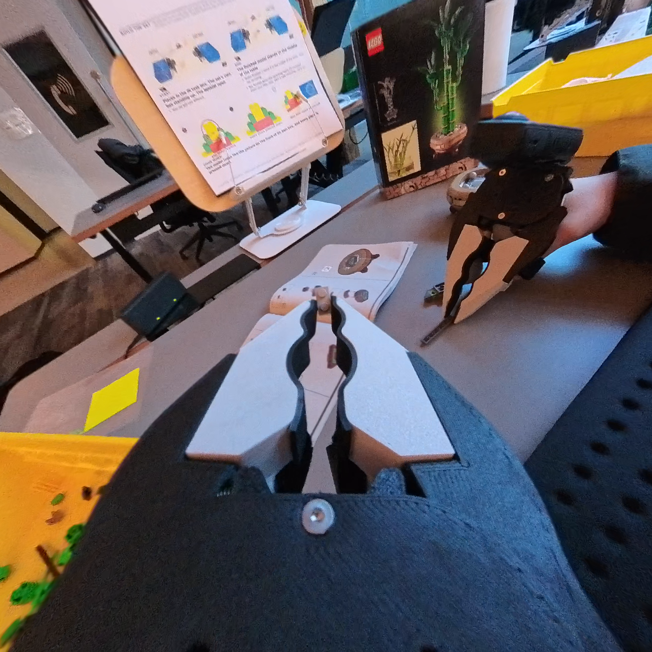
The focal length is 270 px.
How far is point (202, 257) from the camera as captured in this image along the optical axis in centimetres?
261.7

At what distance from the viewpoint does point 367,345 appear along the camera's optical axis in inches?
3.89

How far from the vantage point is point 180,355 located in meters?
0.436

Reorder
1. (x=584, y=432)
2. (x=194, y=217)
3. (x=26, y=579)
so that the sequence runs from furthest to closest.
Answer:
(x=194, y=217) → (x=26, y=579) → (x=584, y=432)

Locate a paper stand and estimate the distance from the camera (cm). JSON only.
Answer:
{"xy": [225, 91], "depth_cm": 44.6}

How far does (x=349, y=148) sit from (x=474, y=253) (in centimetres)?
335.7

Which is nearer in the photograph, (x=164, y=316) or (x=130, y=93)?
(x=130, y=93)

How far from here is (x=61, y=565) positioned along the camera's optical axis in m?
0.254

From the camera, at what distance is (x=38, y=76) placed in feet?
9.175

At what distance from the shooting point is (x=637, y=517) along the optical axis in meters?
0.154

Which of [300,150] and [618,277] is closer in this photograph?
[618,277]

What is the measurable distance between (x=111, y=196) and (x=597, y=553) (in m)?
2.286

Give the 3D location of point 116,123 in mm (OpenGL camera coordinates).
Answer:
(-2437, 2362, -3185)

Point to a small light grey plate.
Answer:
(322, 298)

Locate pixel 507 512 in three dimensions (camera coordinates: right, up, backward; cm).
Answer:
(3.6, -3.7, -5.4)

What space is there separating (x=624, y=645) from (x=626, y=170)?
34.5 centimetres

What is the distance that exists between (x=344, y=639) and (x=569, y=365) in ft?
0.960

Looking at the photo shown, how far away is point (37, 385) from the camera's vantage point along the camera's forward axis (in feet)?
1.689

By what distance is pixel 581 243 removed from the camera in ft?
1.090

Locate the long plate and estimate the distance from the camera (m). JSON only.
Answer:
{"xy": [434, 331], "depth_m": 0.306}
